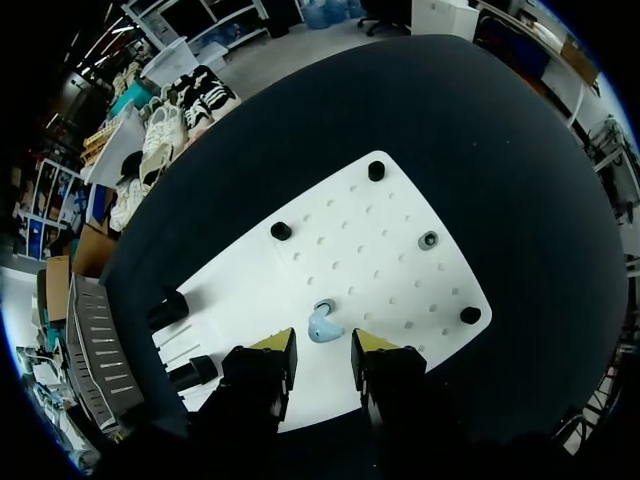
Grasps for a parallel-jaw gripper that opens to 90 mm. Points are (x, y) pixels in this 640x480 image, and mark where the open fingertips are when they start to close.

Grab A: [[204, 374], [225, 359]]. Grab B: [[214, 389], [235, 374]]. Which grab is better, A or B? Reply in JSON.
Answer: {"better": "A", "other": "slips"}

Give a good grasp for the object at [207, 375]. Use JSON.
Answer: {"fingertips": [[213, 387], [215, 341]]}

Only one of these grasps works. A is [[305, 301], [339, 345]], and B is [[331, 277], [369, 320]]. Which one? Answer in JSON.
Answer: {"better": "A", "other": "slips"}

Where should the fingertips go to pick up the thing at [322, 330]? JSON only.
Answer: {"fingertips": [[304, 334], [350, 301]]}

